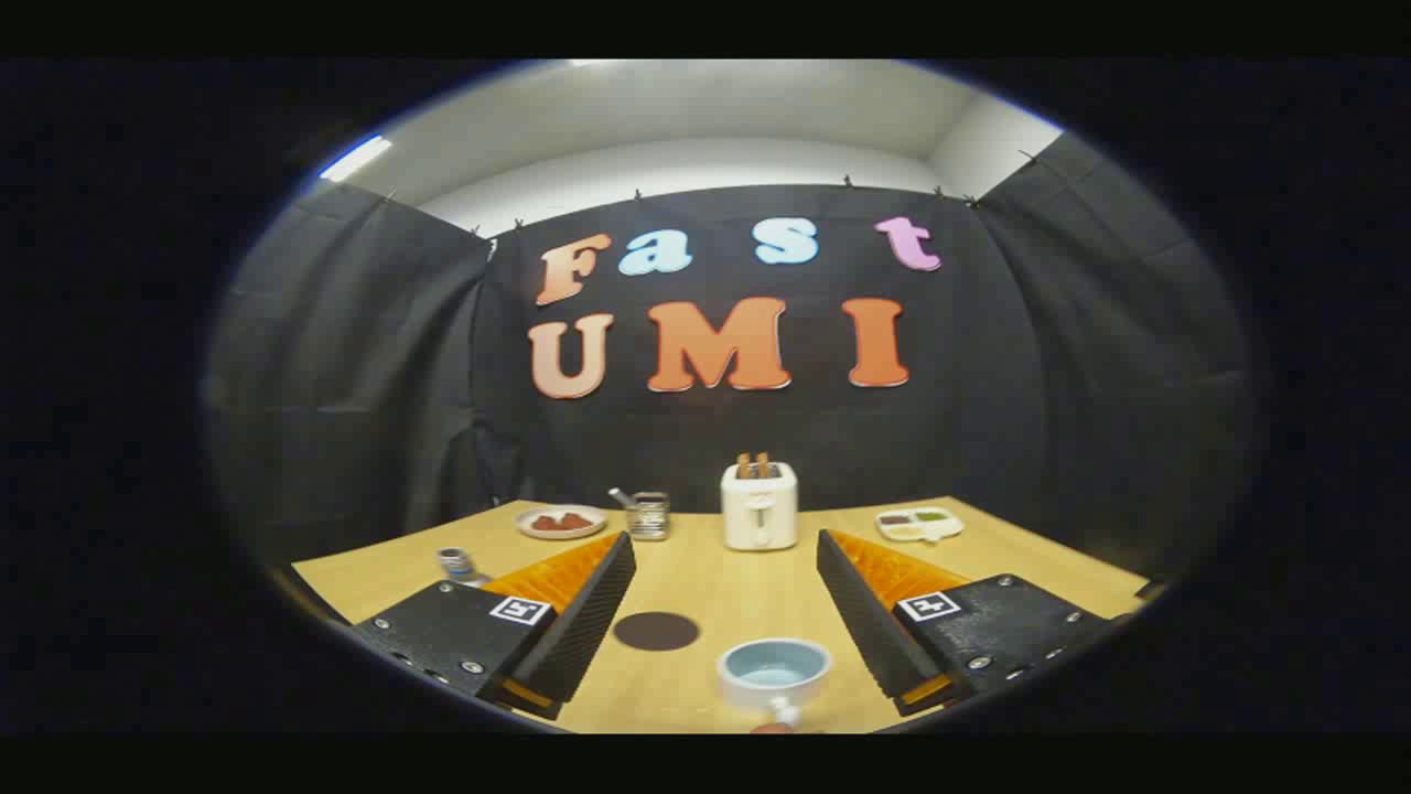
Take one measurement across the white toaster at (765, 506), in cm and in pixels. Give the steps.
Physical size ≈ 12.2 cm
Endpoints: (722, 506), (796, 506)
Size in pixels = 796 - 722 = 74 px
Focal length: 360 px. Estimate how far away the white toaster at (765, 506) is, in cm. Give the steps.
Depth = focal length · physical size / size in pixels = 360 · 12.2 / 74 = 59.4 cm
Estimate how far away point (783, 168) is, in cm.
94.6
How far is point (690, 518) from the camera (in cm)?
77.4
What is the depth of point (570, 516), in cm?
74.5
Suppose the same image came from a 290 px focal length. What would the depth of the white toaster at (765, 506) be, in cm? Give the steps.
Depth = focal length · physical size / size in pixels = 290 · 12.2 / 74 = 47.8 cm
